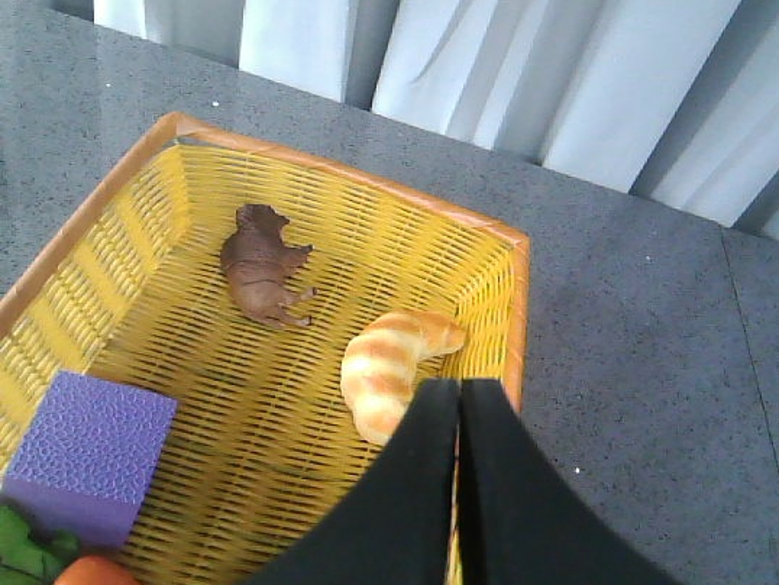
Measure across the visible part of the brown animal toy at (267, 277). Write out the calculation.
Physical size ≈ 8.7 cm
Edge pixels: (263, 205), (270, 325)
Size in pixels = √((270 - 263)² + (325 - 205)²) = 120 px
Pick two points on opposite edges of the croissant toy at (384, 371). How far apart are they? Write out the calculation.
Physical size ≈ 9.1 cm
Edge pixels: (352, 412), (431, 312)
Size in pixels = √((431 - 352)² + (412 - 312)²) = 127 px
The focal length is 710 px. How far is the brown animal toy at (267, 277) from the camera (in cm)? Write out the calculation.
Distance from the camera = focal length × physical size / size in pixels = 710 × 8.7 / 120 = 51.5 cm
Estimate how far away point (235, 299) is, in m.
0.49
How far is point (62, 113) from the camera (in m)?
0.58
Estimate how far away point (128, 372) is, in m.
0.44
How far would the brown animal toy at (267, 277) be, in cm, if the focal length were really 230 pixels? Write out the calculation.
Distance from the camera = focal length × physical size / size in pixels = 230 × 8.7 / 120 = 16.7 cm
